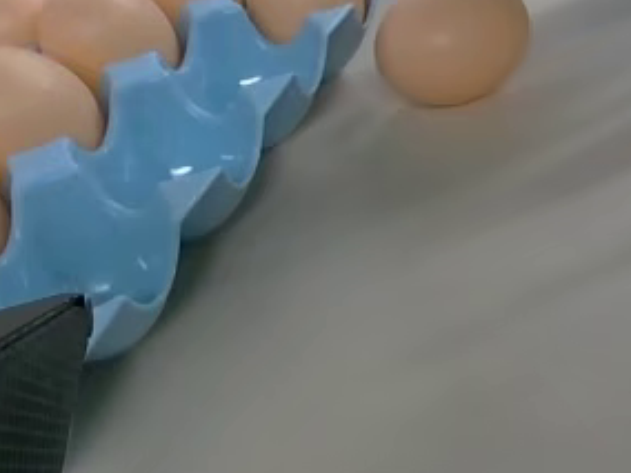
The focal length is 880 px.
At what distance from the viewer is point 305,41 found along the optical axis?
289 millimetres

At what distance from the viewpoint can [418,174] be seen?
0.28 m

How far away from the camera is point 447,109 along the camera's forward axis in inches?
12.02

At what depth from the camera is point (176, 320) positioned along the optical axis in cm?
24.9

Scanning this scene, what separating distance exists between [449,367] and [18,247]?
109mm

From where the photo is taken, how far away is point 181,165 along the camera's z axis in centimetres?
25.5

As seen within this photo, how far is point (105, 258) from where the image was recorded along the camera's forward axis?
22.5 cm

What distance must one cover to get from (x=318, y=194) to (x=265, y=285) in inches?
1.67

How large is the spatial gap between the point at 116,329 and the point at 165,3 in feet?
0.41

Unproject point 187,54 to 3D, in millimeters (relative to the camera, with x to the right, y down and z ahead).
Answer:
(-39, -56, 275)

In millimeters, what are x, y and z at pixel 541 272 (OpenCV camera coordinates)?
(60, 10, 231)

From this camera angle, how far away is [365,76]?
1.074 feet

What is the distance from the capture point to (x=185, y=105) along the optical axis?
0.26m

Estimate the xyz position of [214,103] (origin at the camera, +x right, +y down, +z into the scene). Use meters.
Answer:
(-0.031, -0.041, 0.273)

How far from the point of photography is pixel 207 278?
0.855ft

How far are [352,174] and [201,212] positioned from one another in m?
0.06
